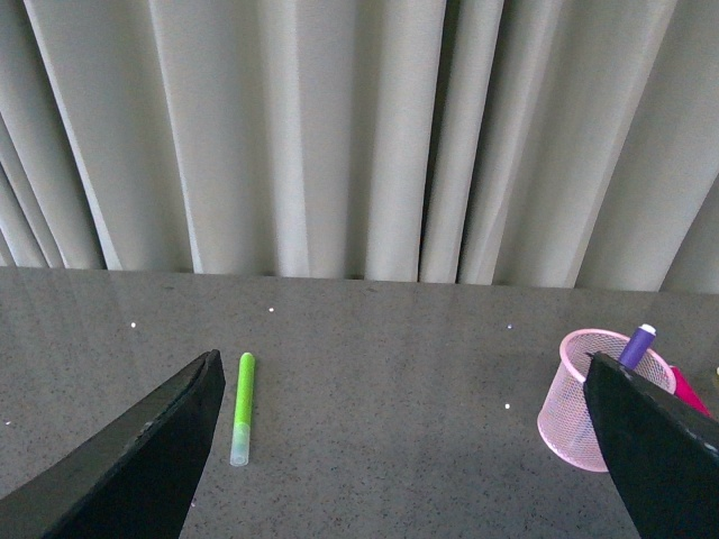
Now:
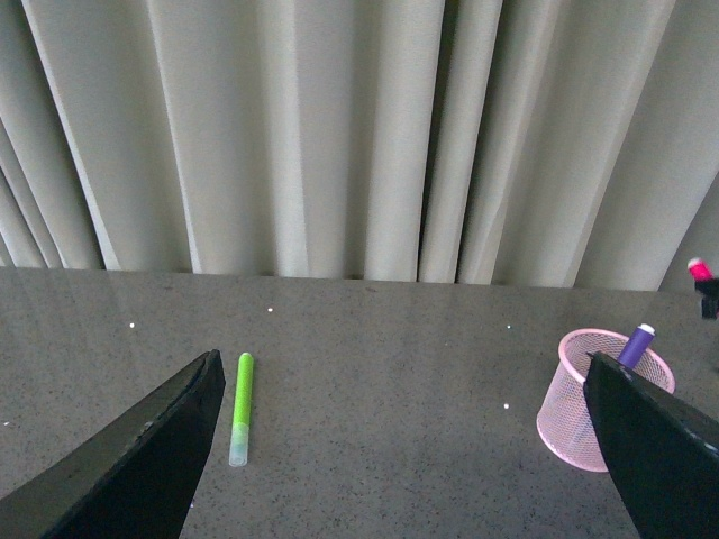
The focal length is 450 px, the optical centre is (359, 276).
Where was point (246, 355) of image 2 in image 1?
[247, 355]
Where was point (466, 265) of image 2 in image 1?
[467, 266]
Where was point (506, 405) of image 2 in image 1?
[507, 406]
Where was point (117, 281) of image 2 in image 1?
[118, 280]
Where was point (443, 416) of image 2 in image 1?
[444, 416]
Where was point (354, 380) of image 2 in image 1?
[355, 380]
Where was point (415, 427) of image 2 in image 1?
[416, 427]
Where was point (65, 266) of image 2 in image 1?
[66, 266]
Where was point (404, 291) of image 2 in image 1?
[406, 291]
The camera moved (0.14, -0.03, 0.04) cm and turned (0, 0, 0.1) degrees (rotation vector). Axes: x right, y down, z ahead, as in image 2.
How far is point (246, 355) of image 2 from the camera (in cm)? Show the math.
Same point in image 1: (247, 355)
Lens distortion: small
Without the rotation = (247, 355) rotated by (0, 0, -0.1) degrees = (247, 355)
Shift in x = 247 - 246 = 1 px, too small to triangulate
Estimated depth ≈ 49.5 cm
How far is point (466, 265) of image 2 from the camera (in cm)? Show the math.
Same point in image 1: (467, 266)
Lens distortion: small
Without the rotation = (467, 266) rotated by (0, 0, -0.1) degrees = (467, 266)
Shift in x = 467 - 466 = 1 px, too small to triangulate
Estimated depth ≈ 66.7 cm
